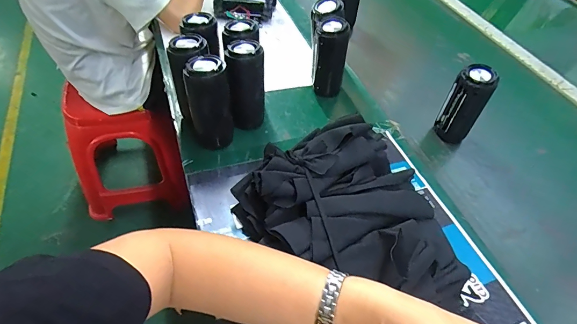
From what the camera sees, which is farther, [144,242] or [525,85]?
[525,85]

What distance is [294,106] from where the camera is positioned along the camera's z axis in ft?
2.166

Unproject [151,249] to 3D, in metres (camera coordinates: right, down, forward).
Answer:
(-0.119, 0.076, 0.299)

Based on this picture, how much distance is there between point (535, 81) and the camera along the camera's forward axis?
822 mm

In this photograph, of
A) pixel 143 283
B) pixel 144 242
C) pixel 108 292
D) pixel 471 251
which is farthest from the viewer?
pixel 471 251

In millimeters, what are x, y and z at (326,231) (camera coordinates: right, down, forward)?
(45, 83, 408)

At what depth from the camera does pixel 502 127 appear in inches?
28.18

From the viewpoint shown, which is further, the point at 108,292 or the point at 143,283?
the point at 143,283

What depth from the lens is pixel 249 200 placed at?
46.5 cm

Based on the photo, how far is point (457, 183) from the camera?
1.922 feet

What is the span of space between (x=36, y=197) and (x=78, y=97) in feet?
1.740

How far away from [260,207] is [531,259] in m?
0.416

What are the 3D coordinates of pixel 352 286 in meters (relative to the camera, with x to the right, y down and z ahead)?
(0.051, 0.100, 0.274)

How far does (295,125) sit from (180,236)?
356 millimetres

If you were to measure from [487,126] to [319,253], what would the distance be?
530 mm

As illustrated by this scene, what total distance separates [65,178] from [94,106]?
491mm

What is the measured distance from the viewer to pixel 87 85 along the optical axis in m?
0.875

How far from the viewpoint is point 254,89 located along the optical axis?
56.0 cm

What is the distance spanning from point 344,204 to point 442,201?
8.30 inches

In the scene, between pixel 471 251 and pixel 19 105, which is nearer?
pixel 471 251

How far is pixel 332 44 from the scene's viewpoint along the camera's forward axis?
23.67 inches

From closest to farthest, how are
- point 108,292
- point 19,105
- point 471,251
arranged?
point 108,292 < point 471,251 < point 19,105

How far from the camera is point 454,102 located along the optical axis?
0.593 m
